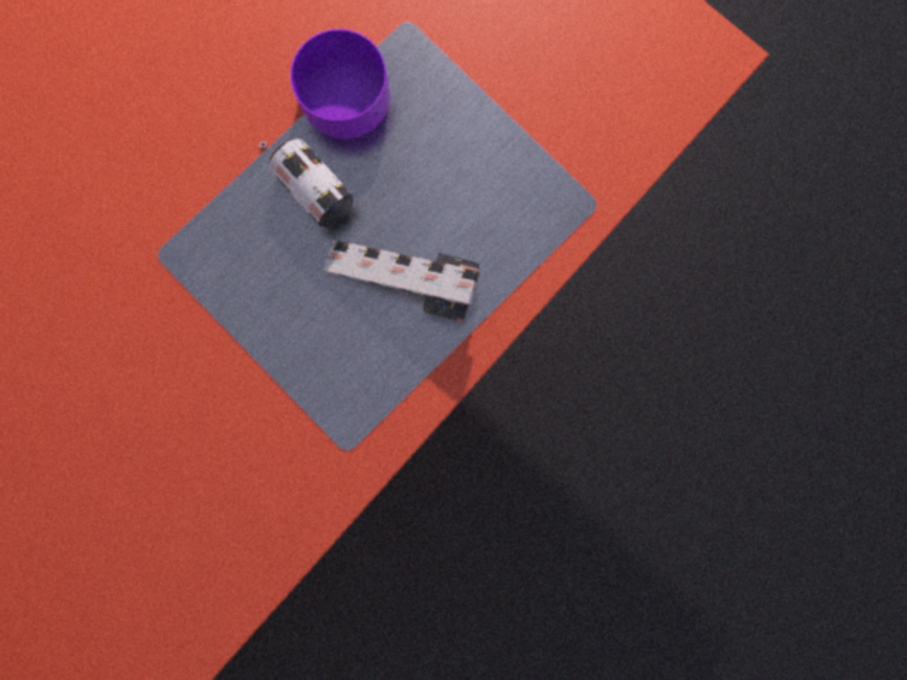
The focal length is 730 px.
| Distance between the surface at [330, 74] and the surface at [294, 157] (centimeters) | 16.9 |
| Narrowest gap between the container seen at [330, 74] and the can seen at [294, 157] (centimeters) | 3.3 |
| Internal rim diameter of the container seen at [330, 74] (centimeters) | 13.5 |
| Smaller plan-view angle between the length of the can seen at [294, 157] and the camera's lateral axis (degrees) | 48 |
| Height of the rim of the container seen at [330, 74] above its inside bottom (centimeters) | 6.1 |
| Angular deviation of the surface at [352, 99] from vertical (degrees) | 90 |
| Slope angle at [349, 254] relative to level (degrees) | 17 |
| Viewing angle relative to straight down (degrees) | 6 |
